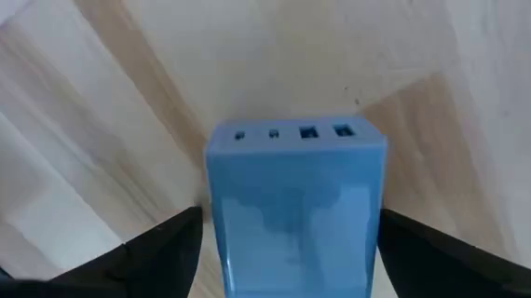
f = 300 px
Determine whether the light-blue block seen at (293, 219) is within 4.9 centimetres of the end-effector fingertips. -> yes
